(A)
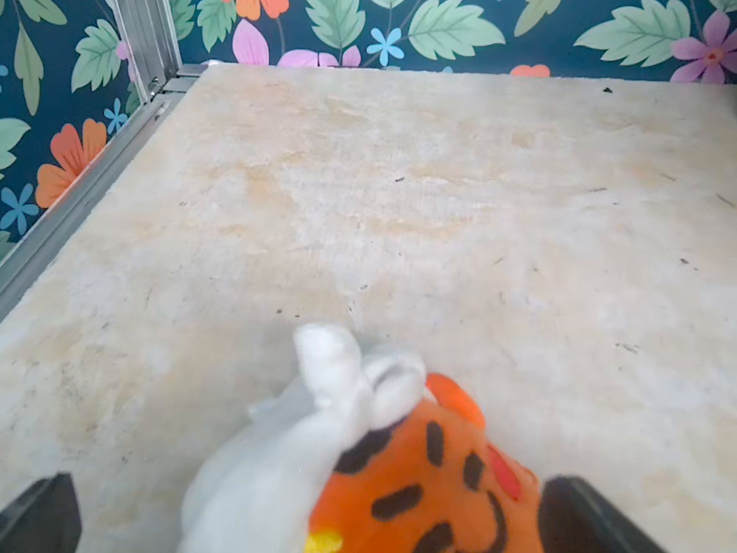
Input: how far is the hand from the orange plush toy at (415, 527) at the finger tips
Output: 4.0 centimetres
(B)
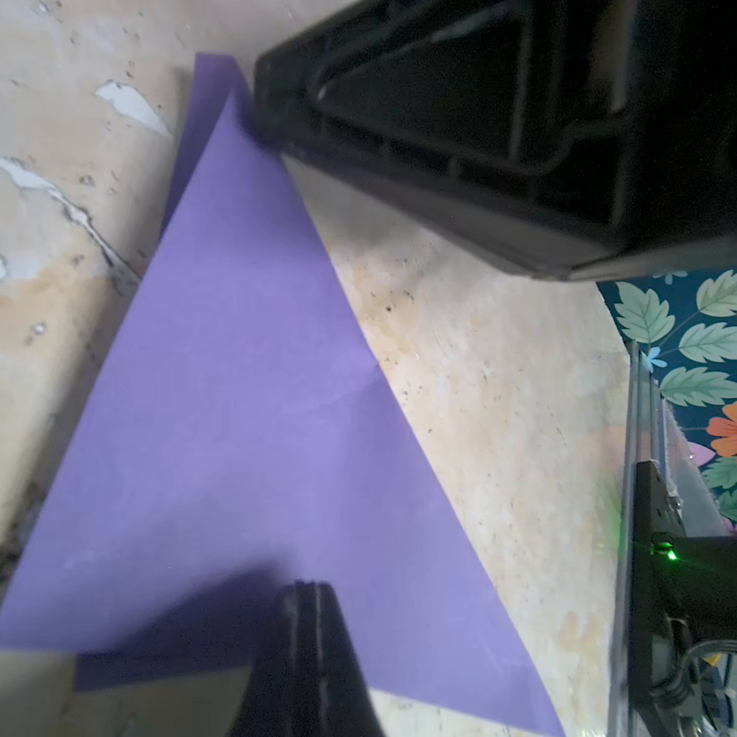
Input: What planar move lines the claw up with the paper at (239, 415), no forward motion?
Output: left: 1.8 centimetres, up: 3.4 centimetres
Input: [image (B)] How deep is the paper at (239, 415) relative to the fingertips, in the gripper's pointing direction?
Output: 2.2 centimetres
